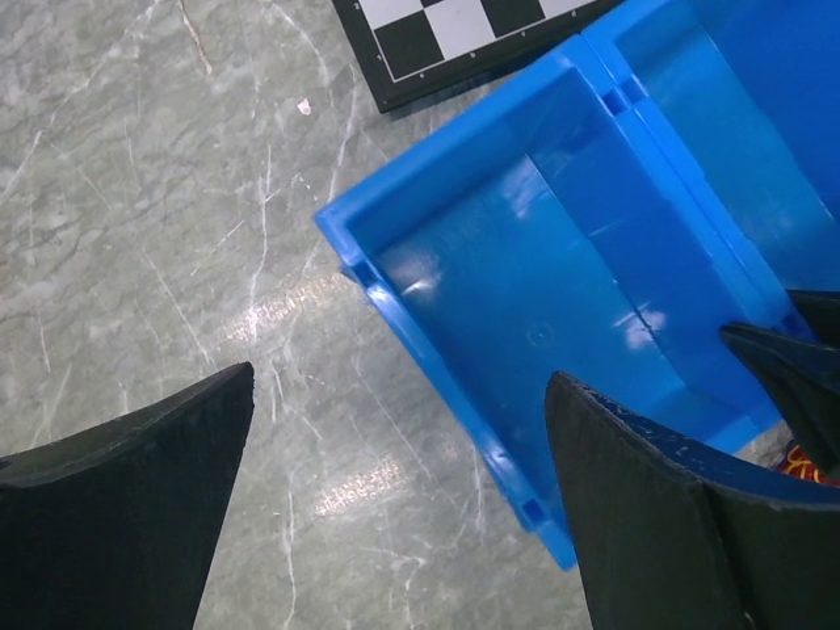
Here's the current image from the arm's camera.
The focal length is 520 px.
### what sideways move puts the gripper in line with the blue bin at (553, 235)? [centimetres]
Right 9.6cm

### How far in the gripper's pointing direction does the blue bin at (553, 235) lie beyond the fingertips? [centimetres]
18.7cm

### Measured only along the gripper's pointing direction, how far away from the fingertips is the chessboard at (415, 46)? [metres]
0.259m

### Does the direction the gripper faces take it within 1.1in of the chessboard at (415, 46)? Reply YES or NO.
YES

